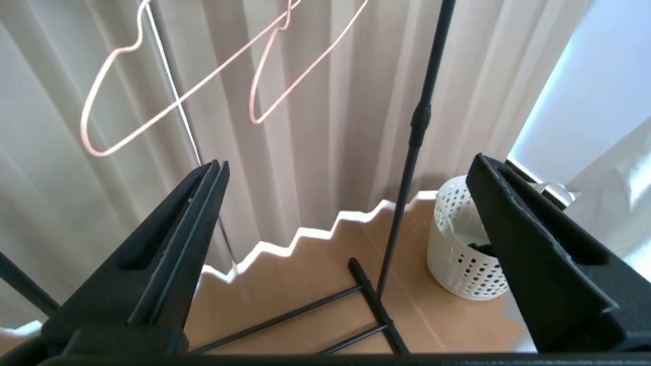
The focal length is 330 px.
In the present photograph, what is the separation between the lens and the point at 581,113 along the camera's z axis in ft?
4.26

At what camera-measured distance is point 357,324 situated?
116.0 centimetres

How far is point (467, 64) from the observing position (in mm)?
1117

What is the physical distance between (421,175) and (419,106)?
867mm

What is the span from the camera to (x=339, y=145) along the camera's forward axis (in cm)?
114.3

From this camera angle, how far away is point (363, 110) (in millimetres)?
1103

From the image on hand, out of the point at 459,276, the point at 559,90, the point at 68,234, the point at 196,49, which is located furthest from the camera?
the point at 559,90

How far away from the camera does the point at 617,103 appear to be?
3.859ft

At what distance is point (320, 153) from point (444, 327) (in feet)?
2.44

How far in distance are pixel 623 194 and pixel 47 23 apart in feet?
3.30

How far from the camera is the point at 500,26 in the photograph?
1066 mm

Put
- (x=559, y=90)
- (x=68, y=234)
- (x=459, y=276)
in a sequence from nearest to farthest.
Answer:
(x=68, y=234), (x=459, y=276), (x=559, y=90)

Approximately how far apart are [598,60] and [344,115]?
0.97 metres

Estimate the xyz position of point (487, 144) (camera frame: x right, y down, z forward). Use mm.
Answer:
(747, -179, 1500)

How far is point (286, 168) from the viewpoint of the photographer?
3.693ft

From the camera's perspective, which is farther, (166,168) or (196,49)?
(166,168)

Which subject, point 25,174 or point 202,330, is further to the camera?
point 202,330

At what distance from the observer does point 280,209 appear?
1.20 m

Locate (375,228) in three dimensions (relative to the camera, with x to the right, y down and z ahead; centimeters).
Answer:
(23.2, 19.5, 146.7)

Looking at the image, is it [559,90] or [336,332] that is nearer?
[336,332]

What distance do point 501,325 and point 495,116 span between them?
82.3 centimetres

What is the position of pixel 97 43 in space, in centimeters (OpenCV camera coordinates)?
(-46.2, -28.8, 66.7)

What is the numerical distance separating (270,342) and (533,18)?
1409 mm
